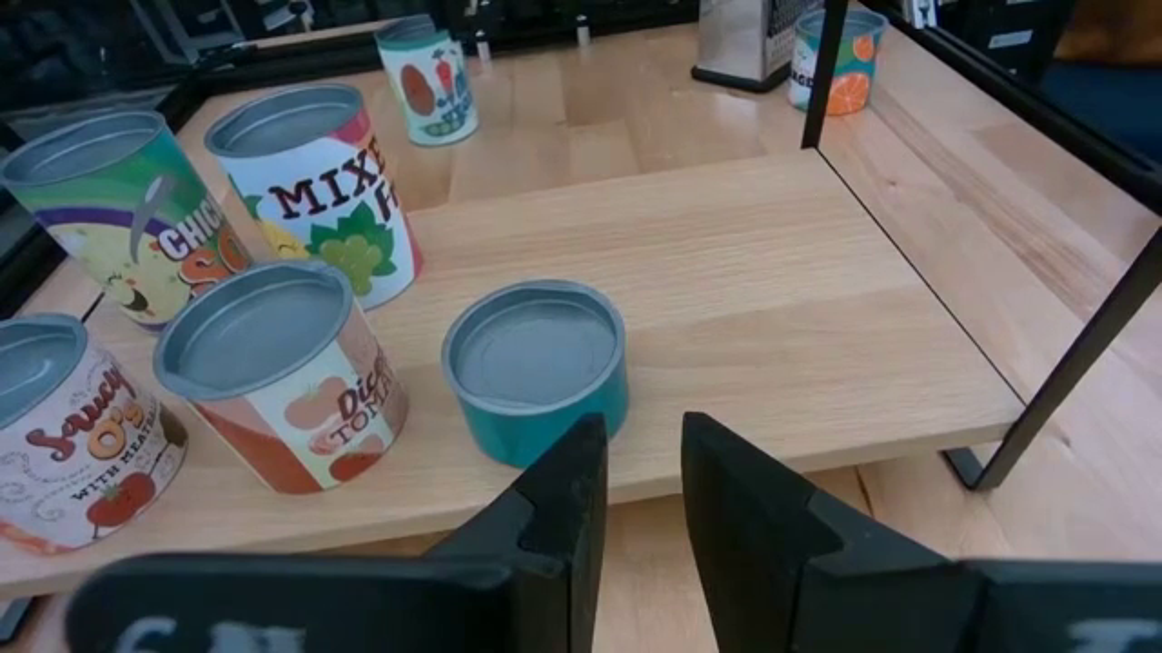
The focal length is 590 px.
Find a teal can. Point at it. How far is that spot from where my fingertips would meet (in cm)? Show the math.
Where the fingertips would meet: pixel (641, 436), depth ≈ 11.0 cm
Teal can: pixel (536, 369), depth ≈ 20.5 cm
Forward = object depth − fingertip depth = 20.5 − 11.0 = 9.5 cm
Right of the fingertips ≈ -2.8 cm
Down from the fingertips ≈ -0.7 cm
Total distance = √(forward² + right² + down²) = √(9.5² + (-2.8)² + (-0.7)²) = 9.9 cm
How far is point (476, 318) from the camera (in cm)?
21.7
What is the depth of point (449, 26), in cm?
47.7
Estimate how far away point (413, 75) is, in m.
0.459
